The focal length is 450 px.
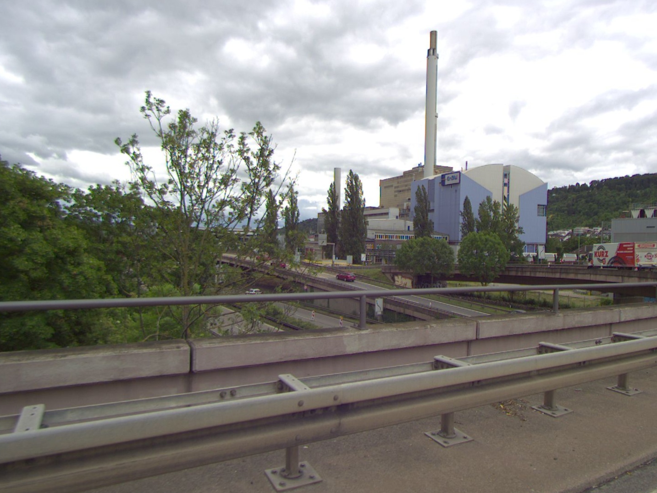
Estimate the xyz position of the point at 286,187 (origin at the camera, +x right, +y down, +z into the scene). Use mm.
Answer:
(-1081, -1458, 11826)

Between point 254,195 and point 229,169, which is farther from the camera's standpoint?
point 254,195

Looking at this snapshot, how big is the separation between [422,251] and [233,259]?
59432mm

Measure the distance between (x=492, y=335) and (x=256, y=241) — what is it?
7444mm

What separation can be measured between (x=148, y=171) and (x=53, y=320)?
36.3ft

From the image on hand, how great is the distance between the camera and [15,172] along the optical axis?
1804cm

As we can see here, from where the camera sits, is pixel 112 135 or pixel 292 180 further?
pixel 292 180

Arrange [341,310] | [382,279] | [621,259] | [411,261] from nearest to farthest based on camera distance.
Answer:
[621,259]
[341,310]
[411,261]
[382,279]

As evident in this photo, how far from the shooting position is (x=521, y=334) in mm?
5456

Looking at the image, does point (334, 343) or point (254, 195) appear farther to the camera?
point (334, 343)

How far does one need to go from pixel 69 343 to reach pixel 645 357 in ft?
67.2

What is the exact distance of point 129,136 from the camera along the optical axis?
10224 millimetres

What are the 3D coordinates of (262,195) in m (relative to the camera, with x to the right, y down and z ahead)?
(-1.57, -1.20, 11.09)

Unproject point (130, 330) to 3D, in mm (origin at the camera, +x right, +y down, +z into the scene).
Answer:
(-6819, 2810, 15965)

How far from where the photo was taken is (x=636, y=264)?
45.4 metres

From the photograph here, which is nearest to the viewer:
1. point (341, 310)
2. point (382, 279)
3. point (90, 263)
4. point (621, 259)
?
point (90, 263)

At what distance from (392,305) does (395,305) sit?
0.44 metres

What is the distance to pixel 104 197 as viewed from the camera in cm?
3247

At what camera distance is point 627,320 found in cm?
682

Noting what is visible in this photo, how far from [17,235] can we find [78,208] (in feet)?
57.2

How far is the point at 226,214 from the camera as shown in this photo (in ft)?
36.9

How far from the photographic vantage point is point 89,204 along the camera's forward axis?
108 ft

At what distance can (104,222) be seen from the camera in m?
32.2
